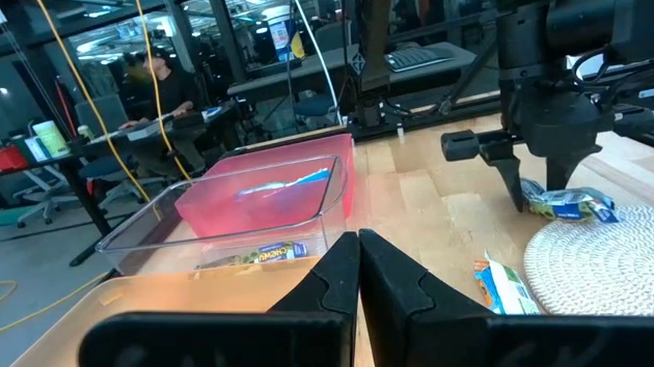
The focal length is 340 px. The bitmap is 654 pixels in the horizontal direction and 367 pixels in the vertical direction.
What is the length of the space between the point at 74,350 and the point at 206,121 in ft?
5.40

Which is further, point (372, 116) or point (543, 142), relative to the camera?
point (372, 116)

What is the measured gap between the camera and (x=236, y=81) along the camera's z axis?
111.8cm

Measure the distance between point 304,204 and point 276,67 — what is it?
2.531ft

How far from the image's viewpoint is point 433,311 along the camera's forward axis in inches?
2.27

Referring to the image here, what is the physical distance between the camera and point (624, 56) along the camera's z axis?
0.816ft

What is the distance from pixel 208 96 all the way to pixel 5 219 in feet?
6.18

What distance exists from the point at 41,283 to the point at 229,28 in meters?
1.81

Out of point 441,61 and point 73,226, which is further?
point 73,226

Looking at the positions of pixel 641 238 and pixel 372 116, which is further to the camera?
pixel 372 116

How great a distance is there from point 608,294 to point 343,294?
0.977 ft

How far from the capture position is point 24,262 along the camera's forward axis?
2.15 meters

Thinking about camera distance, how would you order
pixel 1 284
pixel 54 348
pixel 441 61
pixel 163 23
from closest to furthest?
pixel 54 348 → pixel 441 61 → pixel 1 284 → pixel 163 23

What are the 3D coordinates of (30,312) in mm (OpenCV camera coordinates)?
(-1422, 620, 1591)

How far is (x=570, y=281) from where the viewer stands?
277mm

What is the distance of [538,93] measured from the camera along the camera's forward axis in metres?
0.31

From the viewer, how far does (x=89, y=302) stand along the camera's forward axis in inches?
12.17

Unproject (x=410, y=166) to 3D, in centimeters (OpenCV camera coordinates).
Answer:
(14.5, -2.9, 58.2)

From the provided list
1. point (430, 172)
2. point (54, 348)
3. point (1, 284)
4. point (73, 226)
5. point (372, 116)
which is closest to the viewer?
point (54, 348)

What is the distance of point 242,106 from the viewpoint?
1.10 meters

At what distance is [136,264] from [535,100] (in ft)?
1.38

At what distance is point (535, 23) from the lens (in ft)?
0.96

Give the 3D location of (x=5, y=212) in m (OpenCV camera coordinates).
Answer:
(-2.688, 0.240, 2.784)
